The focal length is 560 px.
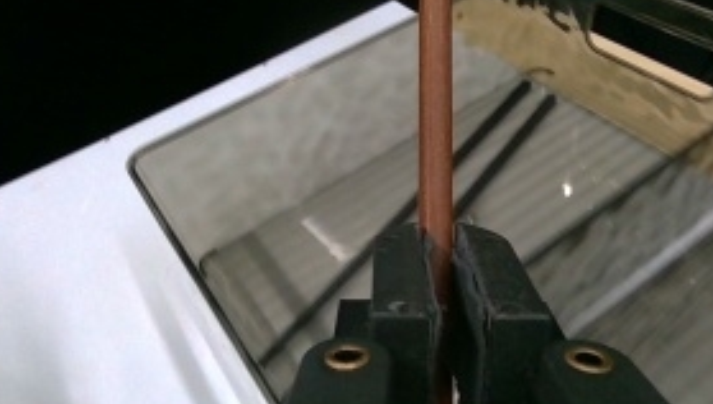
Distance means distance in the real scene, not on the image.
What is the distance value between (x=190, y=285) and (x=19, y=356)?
0.293 feet

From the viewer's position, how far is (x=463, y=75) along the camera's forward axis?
0.340 meters

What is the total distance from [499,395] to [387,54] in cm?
25.0

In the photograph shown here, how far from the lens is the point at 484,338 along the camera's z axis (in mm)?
72

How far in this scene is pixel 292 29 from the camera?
1.404 m

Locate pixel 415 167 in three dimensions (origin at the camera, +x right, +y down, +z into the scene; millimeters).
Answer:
(34, -20, 323)

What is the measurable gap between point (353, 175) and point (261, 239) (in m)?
0.065

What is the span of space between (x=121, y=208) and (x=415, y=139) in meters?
0.184

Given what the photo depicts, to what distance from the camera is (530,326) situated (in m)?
0.071

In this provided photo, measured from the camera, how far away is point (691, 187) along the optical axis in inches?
8.79

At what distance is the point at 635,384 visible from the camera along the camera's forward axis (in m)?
0.061

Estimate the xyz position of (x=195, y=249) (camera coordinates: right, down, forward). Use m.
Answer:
(-0.084, 0.025, 0.296)

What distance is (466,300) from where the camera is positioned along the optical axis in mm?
83

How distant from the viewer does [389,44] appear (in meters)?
0.296

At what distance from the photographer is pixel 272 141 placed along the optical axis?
28.8cm

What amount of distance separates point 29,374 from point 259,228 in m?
0.132

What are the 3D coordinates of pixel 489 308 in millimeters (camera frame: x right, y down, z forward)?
(18, 14, 73)

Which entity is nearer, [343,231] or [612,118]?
[343,231]

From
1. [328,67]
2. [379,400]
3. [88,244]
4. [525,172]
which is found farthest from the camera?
[88,244]

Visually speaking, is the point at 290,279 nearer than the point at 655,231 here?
No

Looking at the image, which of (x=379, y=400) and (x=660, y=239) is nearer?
(x=379, y=400)

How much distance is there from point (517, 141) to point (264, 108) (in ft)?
0.486

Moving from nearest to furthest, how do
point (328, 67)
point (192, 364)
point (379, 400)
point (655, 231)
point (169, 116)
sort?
point (379, 400)
point (655, 231)
point (192, 364)
point (328, 67)
point (169, 116)
